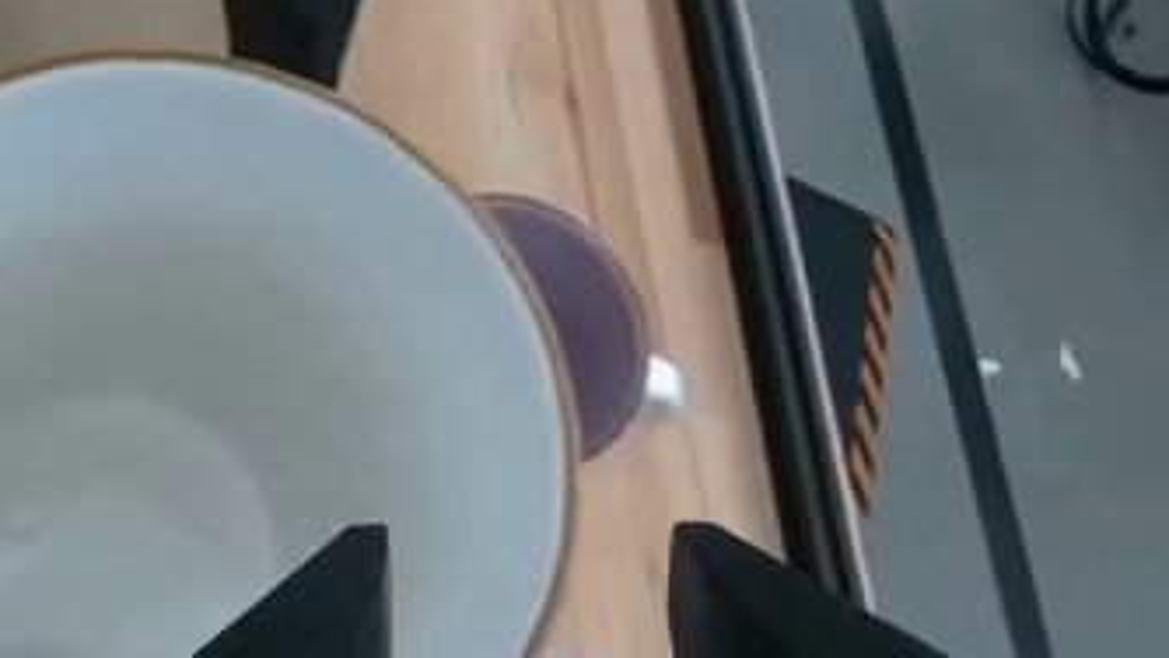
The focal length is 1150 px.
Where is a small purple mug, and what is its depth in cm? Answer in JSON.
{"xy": [628, 383], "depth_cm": 35.2}
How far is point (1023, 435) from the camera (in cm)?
166.9
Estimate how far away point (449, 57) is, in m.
0.487
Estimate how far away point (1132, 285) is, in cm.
186.0
